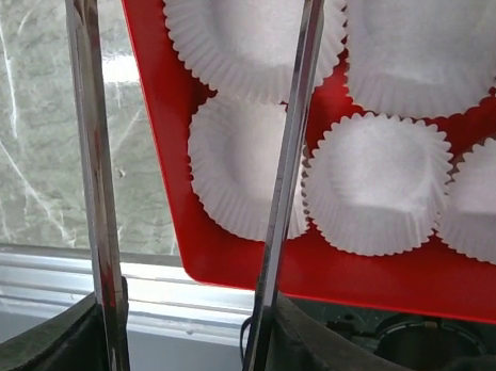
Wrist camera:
The separation between the fingertips and the box at pixel x=335, y=271 measures 0.111 m.
